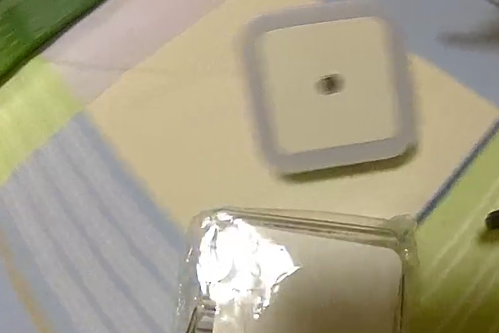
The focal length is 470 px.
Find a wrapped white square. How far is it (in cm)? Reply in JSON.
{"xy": [299, 317], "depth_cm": 13.5}
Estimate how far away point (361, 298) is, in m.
0.137
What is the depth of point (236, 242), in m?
0.139
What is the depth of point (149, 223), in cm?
20.0
